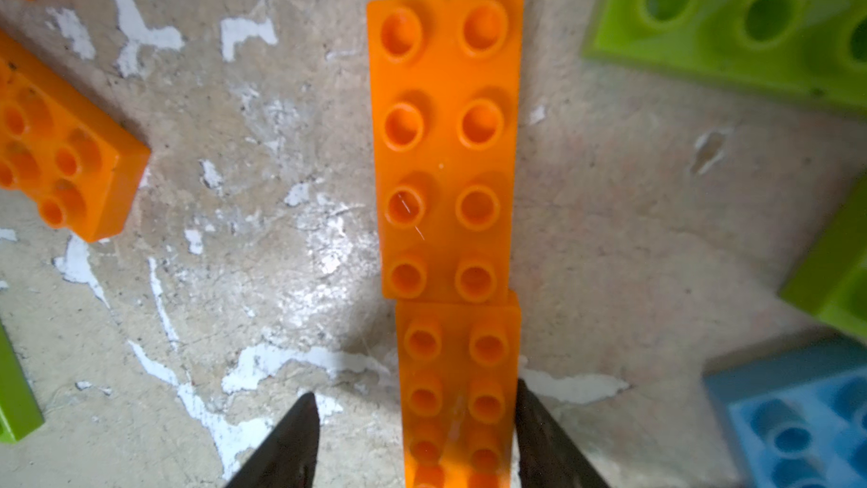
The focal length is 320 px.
Q1. Cropping in from just one edge, from which edge, bottom or top, would the blue brick at (794, 402) survive longer than the orange brick at (53, 150)?
(A) top
(B) bottom
A1. (A) top

Q2. Wedging a spacer between the blue brick at (794, 402) and the orange brick at (53, 150), should it be placed just left or right of the blue brick at (794, 402) in the image?
(A) right
(B) left
A2. (B) left

Q3. Suppose I rotate this shot 90° clockwise to make it portrait. Will the orange brick at (53, 150) sit lower or higher in the frame than the blue brick at (794, 402)?
(A) lower
(B) higher
A3. (B) higher

